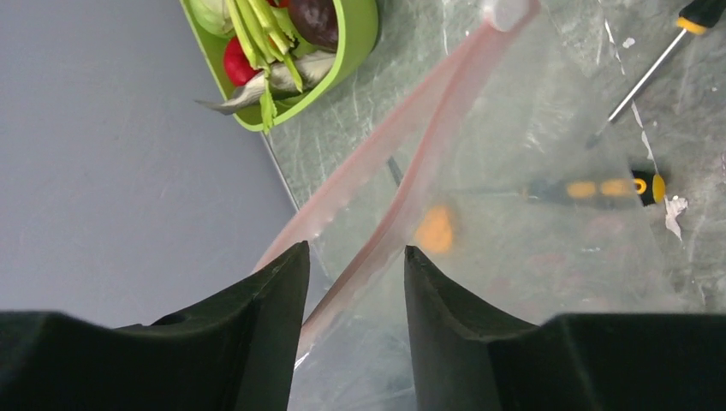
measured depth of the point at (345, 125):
19.4 inches
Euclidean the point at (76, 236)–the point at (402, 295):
18.3 inches
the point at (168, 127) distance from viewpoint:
23.8 inches
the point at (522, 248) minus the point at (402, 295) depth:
-6.5 inches
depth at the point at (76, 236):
20.0 inches
